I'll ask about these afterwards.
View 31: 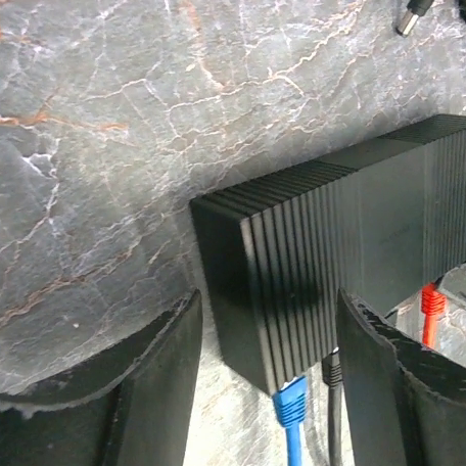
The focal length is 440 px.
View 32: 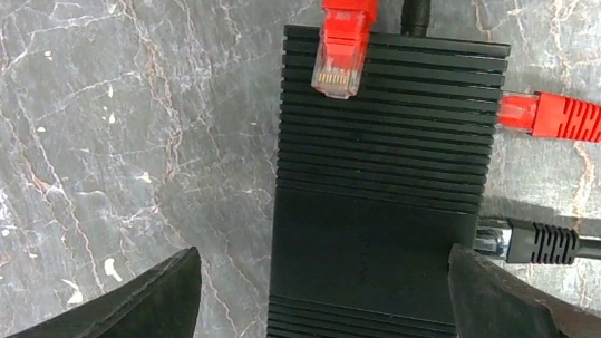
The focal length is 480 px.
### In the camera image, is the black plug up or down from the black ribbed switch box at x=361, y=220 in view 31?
Up

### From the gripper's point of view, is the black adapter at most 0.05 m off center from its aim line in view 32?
Yep

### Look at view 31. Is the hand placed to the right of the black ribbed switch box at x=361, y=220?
Nope

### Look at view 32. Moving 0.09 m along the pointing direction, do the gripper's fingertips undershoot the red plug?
Nope

